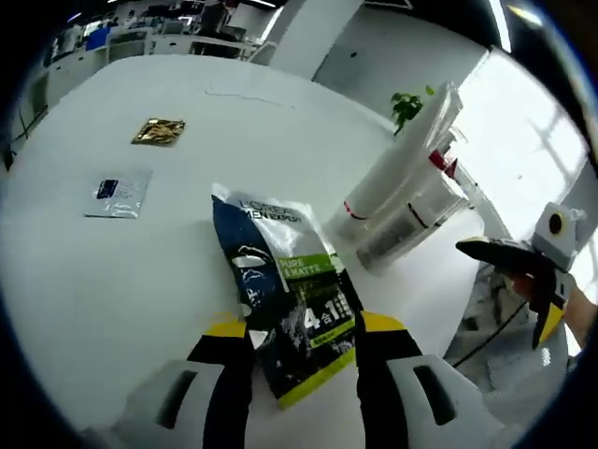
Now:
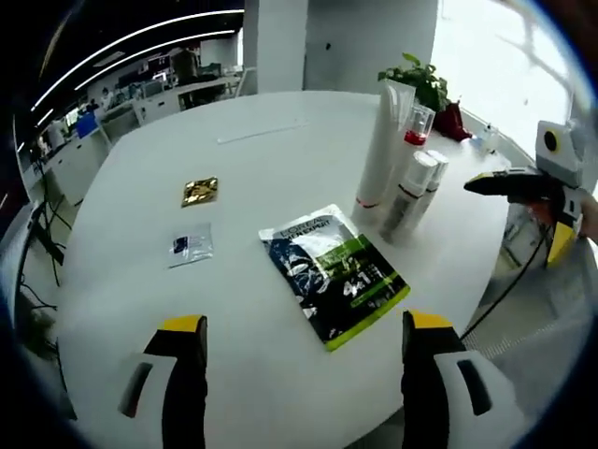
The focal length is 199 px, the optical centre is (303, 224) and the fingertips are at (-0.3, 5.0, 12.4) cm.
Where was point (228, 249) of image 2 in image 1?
[159, 212]
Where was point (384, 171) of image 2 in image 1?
[394, 184]
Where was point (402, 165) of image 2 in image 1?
[413, 185]
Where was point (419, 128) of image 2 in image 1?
[445, 151]
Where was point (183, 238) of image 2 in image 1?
[113, 181]
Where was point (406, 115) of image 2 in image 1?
[440, 131]
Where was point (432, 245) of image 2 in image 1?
[408, 285]
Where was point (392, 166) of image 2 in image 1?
[403, 183]
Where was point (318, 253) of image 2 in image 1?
[280, 252]
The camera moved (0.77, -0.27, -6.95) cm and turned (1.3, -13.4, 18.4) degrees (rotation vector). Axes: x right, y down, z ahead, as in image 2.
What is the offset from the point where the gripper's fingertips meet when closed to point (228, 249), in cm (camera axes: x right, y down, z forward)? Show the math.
In image 1: (159, 212)
Lens distortion: too large to triangulate
Estimated depth ≈ 23.0 cm
Right of the camera ≈ -9.2 cm
Down from the camera ≈ 3.1 cm
Offset = (right, down, depth) - fingertips = (-9.2, 3.1, 23.0) - (-0.3, 5.0, 12.4) = (-8.9, -1.9, 10.6) cm
Between the fingers? no
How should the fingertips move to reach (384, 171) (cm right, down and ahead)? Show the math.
In image 1: (394, 184)
Lens distortion: small
Corrected for the turn = (394, 184) rotated by (-1.3, 13.4, -18.4) degrees = (436, 145)
Shift in x = 436 - 384 = 52 px
Pixels from centre = 436 - 303 = 133 px
Depth = (focal length × move right - pixels from centre × move ahead) / shift = (199 × 0.77 - 133 × (-6.95)) / 52 = (153.23 - (-924.35)) / 52 = 1077.58 / 52 = 20.7 cm
Right of the camera ≈ 9.3 cm
Down from the camera ≈ -6.0 cm
Offset = (right, down, depth) - fingertips = (9.3, -6.0, 20.7) - (-0.3, 5.0, 12.4) = (9.6, -11.0, 8.3) cm
Between the fingers? no
